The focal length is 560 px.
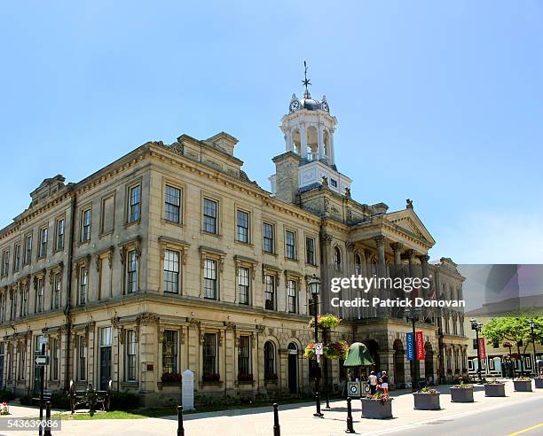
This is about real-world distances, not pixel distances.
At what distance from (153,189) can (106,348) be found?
8.57 metres

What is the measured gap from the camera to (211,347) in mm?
29891

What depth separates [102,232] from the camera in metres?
30.8

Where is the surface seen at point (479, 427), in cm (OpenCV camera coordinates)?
(654, 660, 1764)

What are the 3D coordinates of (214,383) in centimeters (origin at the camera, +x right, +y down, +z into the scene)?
(-298, 861, 2920)

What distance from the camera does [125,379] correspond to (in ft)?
88.6

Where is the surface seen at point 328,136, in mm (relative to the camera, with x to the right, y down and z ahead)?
(5678, -8055, 55656)

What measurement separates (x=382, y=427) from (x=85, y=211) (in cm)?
2162

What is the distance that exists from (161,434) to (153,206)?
523 inches

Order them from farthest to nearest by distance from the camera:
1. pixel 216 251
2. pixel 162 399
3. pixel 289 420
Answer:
pixel 216 251 > pixel 162 399 > pixel 289 420

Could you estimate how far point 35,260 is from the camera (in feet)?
123

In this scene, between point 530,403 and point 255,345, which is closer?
point 530,403

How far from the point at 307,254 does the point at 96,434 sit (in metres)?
24.7

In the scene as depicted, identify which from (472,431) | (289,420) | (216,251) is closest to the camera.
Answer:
(472,431)

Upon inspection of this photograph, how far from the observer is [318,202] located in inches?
1706

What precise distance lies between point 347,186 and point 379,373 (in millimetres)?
22300

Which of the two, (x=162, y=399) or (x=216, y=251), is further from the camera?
(x=216, y=251)

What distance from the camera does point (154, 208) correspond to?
28219mm

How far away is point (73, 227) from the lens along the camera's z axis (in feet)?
110

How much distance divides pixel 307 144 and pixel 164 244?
2988 centimetres

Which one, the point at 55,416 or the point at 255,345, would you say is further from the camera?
the point at 255,345

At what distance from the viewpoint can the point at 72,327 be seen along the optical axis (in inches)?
1238

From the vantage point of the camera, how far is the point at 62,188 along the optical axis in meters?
35.7
